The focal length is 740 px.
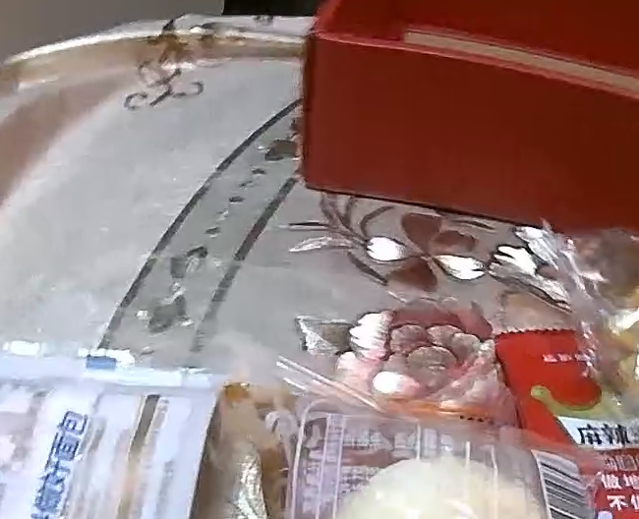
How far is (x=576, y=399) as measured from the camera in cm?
20.5

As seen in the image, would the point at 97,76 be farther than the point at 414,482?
Yes

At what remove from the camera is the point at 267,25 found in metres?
0.394

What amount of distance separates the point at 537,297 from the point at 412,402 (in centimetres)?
6.8

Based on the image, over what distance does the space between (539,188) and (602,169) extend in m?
0.025

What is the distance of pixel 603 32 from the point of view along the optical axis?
15.34 inches

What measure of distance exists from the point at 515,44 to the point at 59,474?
13.51 inches

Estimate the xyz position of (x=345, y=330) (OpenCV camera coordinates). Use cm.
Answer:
(0.9, 2.3, 23.9)

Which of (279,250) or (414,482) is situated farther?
(279,250)

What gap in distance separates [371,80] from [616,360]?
0.129 meters

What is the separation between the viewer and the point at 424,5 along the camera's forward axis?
0.408m

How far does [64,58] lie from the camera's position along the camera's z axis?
0.352 meters

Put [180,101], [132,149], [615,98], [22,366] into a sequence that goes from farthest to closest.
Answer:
[180,101] > [132,149] > [615,98] > [22,366]

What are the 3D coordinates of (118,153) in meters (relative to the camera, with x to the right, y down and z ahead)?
(-0.088, -0.050, 0.315)

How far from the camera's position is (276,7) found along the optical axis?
1004mm

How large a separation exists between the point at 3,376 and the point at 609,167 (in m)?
0.216

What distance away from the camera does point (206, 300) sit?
24.8 cm

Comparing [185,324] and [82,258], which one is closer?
[185,324]

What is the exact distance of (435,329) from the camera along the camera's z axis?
0.787 feet

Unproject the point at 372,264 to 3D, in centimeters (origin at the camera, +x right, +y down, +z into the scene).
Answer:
(1.9, 0.2, 26.3)

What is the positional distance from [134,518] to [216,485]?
34 millimetres

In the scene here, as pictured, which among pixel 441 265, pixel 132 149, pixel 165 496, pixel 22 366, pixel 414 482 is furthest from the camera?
pixel 132 149

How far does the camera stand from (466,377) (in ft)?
0.737
